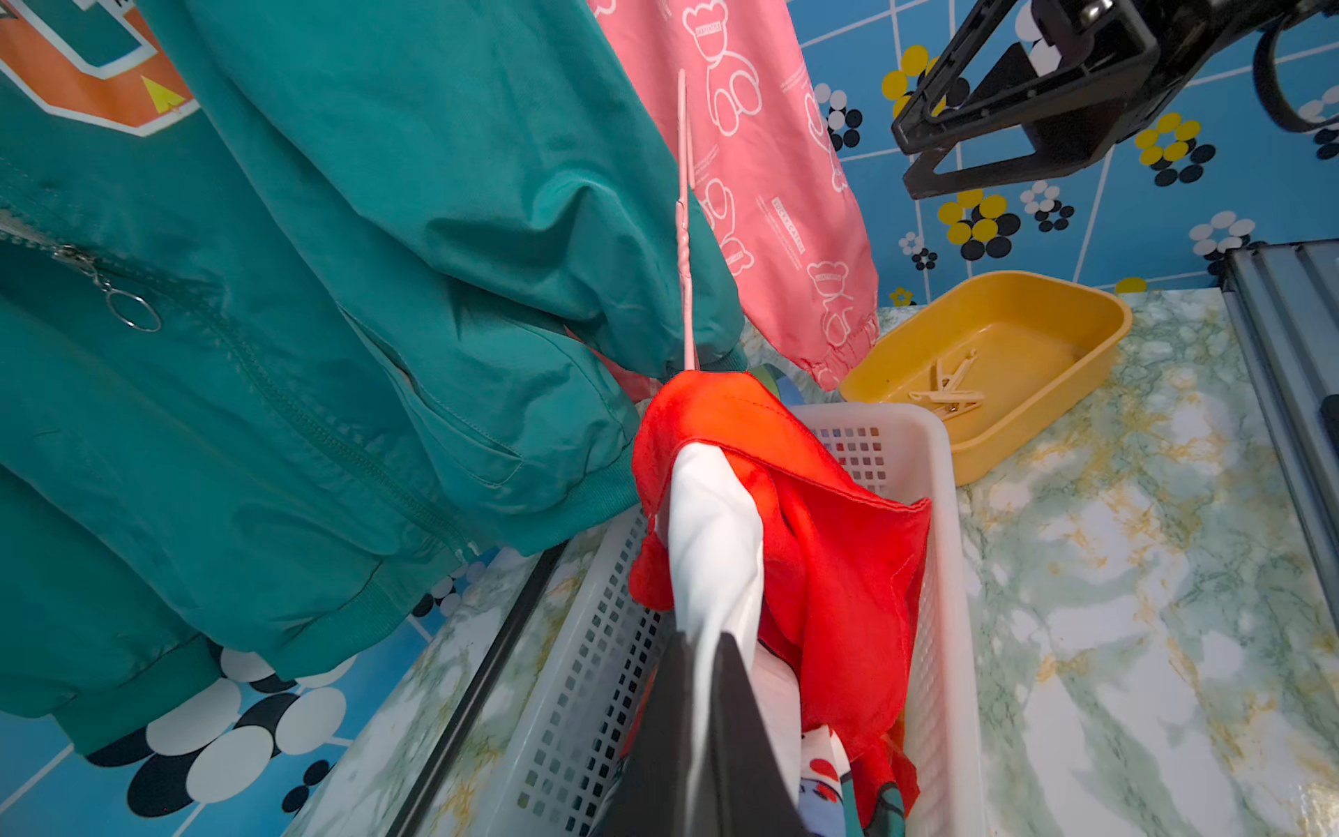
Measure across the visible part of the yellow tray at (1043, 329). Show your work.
Physical size ≈ 17.7 cm
Opposite edges: (943, 296), (1044, 428)
Apparent size = sqrt((1044 - 943)^2 + (428 - 296)^2) = 166 px
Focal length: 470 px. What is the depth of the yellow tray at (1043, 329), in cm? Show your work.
Depth = focal length * physical size / apparent size = 470 * 17.7 / 166 = 50.1 cm
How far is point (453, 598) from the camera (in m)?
0.576
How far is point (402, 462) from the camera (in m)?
0.299
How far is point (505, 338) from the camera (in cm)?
26.1
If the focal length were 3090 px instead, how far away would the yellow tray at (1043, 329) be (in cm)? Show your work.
Depth = focal length * physical size / apparent size = 3090 * 17.7 / 166 = 329.5 cm
